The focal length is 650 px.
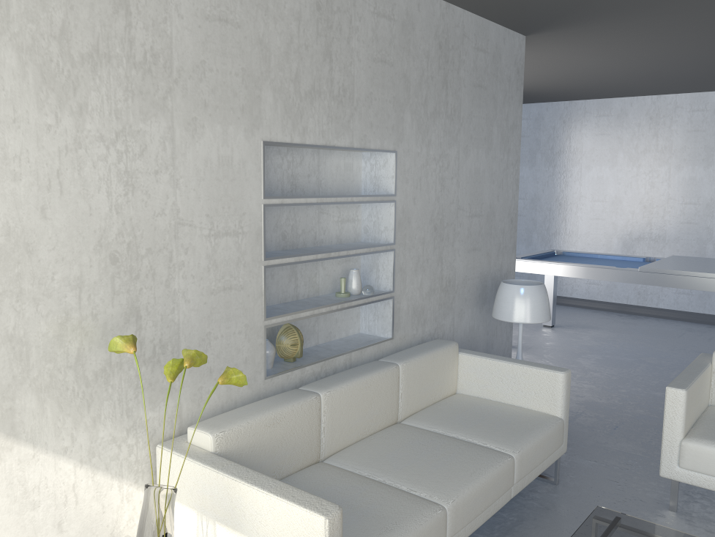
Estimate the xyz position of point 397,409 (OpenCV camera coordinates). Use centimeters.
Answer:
(19, 68, 313)

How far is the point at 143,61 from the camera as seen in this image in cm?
215

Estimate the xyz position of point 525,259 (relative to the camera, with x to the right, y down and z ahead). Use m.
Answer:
(1.52, -0.08, 5.86)

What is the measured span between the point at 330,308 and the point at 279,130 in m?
0.85

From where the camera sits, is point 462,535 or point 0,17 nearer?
point 0,17

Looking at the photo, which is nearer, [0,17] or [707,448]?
[0,17]

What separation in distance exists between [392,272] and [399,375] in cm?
57

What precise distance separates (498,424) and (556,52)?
3117mm

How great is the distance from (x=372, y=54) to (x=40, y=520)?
2.34m

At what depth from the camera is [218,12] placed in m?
2.37

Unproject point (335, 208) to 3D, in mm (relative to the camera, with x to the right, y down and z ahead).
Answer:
(-112, -307, 3318)

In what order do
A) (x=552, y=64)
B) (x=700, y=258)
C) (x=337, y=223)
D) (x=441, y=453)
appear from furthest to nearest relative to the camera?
(x=700, y=258)
(x=552, y=64)
(x=337, y=223)
(x=441, y=453)

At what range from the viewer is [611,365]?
547 cm

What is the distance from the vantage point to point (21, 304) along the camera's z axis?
6.28 ft

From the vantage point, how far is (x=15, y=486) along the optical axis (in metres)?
1.95

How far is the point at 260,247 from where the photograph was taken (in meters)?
2.64

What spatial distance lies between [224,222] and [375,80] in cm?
115

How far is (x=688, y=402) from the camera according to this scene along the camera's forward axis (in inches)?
118

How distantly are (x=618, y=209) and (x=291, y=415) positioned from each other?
617 centimetres

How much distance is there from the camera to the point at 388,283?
3.42 m

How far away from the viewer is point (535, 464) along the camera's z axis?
2.95 meters

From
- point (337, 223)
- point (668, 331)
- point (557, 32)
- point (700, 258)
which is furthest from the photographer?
point (668, 331)

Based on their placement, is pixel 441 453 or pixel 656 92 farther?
pixel 656 92
